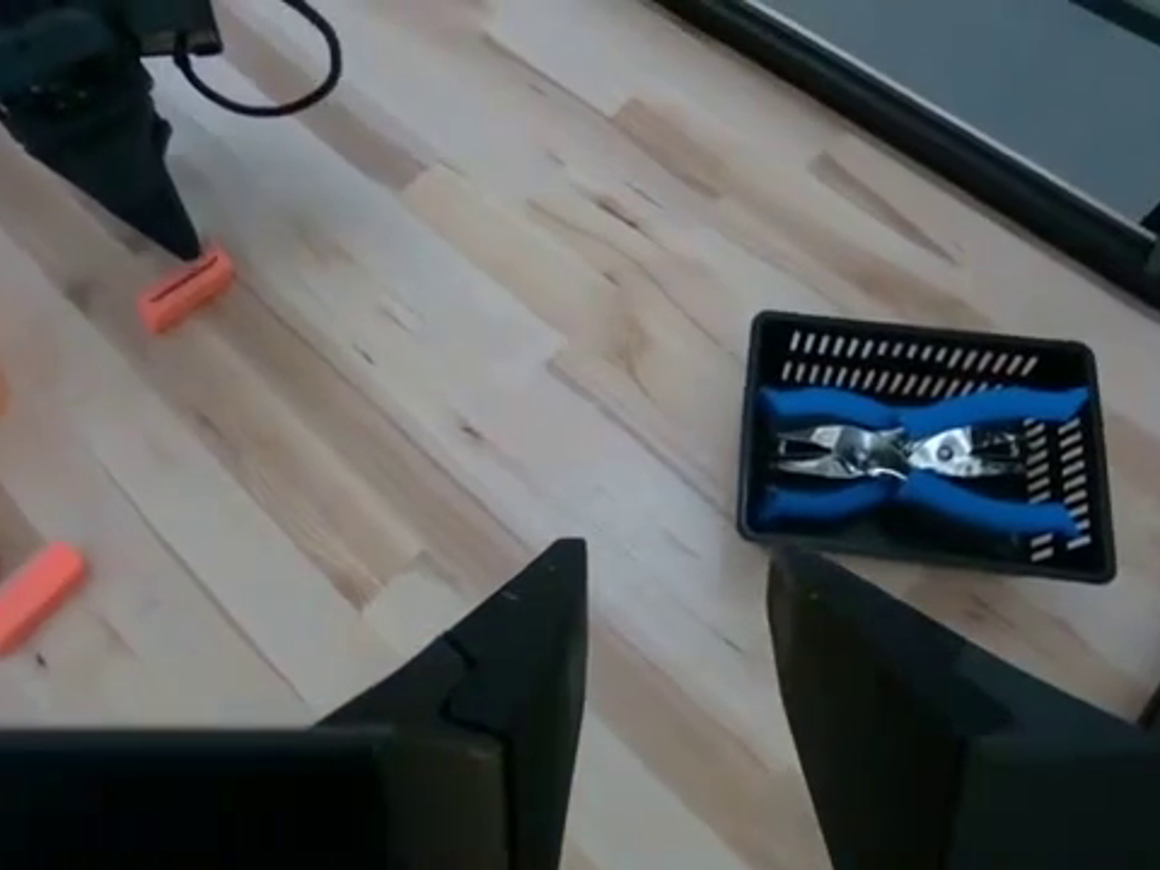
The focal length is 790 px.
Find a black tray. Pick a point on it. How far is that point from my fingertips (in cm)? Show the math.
Where the fingertips would meet: at (681, 572), depth ≈ 10.9 cm
Black tray: at (774, 484), depth ≈ 37.4 cm
Ahead = object depth - fingertip depth = 37.4 - 10.9 = 26.5 cm
Right of the fingertips ≈ 7.0 cm
Down from the fingertips ≈ 0.3 cm
Distance = √(ahead² + right² + down²) = √(26.5² + 7.0² + 0.3²) = 27.4 cm
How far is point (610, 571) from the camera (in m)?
0.382
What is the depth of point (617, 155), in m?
0.480
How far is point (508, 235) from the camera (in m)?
0.460
